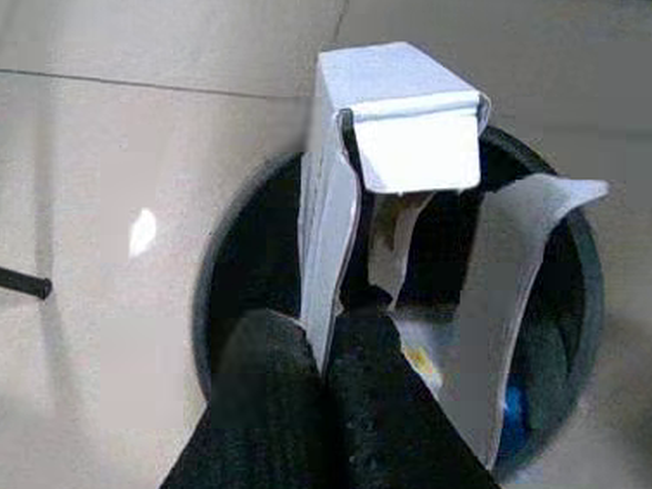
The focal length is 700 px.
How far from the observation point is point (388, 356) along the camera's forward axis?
7.7cm

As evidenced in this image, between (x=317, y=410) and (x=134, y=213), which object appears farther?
(x=134, y=213)

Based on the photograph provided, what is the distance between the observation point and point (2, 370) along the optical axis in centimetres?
82.9

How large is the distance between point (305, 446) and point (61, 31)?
3.275 feet

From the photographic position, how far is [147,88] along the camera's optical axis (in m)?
0.86

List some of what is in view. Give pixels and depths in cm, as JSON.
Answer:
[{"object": "white carton", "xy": [383, 137], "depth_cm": 8.3}]

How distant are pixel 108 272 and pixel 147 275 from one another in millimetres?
59

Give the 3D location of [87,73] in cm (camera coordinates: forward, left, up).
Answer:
(90.1, 31.5, 22.5)

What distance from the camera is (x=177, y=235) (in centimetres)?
78.3

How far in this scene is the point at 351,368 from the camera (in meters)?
0.08

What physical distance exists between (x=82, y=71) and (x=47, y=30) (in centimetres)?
10.7

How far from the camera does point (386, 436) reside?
0.212 ft

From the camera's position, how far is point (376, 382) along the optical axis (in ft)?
0.24

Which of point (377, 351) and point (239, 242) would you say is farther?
point (239, 242)

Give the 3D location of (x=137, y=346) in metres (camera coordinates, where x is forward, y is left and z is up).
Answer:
(0.762, 0.213, -0.115)

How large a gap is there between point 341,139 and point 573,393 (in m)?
0.33

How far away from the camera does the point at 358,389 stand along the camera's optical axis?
72 mm

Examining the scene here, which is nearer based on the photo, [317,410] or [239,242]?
[317,410]
